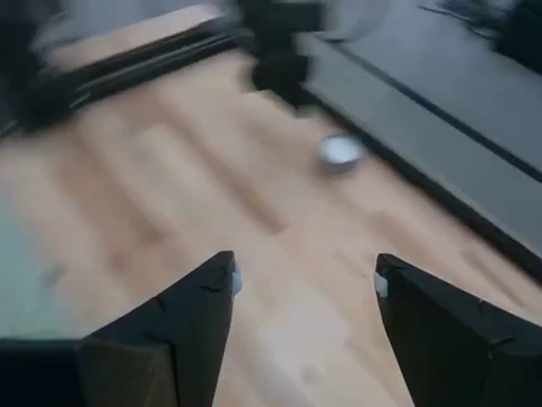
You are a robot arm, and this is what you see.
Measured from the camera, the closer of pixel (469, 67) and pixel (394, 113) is pixel (394, 113).
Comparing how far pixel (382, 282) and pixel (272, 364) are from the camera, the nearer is pixel (382, 282).
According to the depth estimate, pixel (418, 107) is two hundred five centimetres from the camera.
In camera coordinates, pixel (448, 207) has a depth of fifty-two centimetres.
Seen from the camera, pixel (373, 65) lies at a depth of two hundred twenty-eight centimetres.
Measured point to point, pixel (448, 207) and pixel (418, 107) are one hundred seventy-three centimetres apart.
